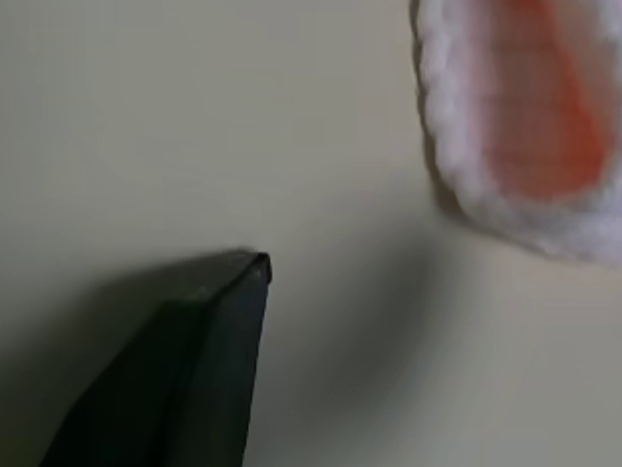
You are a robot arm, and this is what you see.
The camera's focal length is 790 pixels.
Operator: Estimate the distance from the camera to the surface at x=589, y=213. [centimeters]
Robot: ~14.3 centimetres.
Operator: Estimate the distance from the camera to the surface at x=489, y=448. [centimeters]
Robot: ~16.3 centimetres.
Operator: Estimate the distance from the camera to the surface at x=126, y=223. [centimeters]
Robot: ~12.2 centimetres.
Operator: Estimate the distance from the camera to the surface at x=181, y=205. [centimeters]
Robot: ~12.7 centimetres.
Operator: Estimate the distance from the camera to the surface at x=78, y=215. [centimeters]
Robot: ~11.8 centimetres.
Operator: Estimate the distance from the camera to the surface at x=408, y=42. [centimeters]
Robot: ~16.2 centimetres.
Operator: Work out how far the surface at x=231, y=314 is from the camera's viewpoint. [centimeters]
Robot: ~10.5 centimetres.
